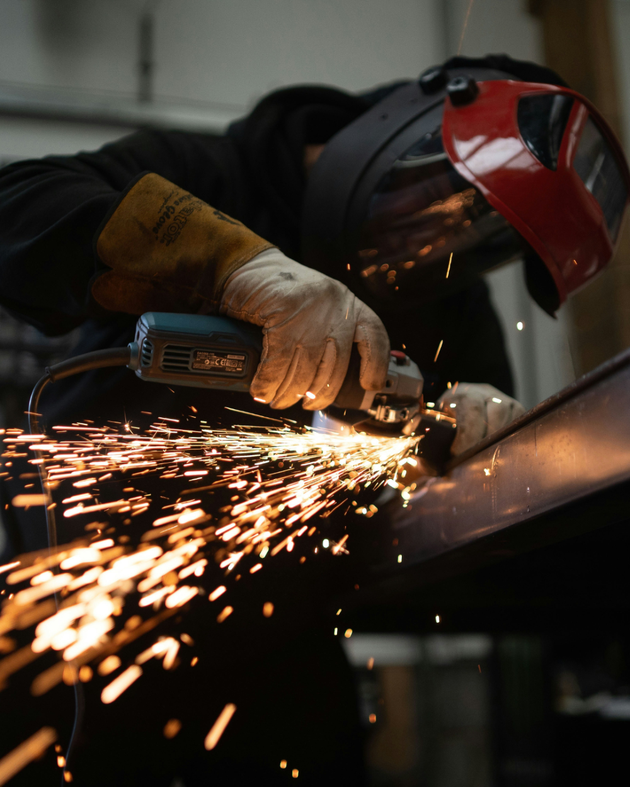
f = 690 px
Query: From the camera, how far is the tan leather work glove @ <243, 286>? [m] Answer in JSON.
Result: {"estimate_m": 0.614}
